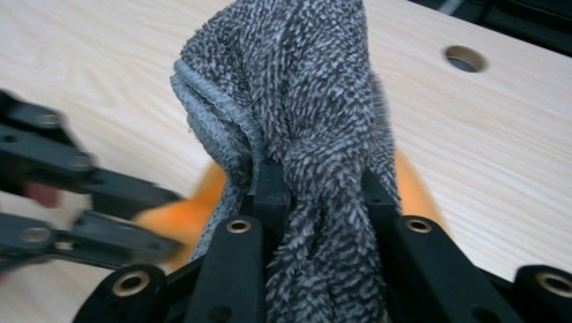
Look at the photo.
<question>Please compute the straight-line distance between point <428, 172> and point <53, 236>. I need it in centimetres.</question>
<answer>24.6</answer>
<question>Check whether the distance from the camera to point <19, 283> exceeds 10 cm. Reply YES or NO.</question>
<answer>YES</answer>
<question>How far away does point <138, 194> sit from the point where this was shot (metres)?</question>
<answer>0.124</answer>
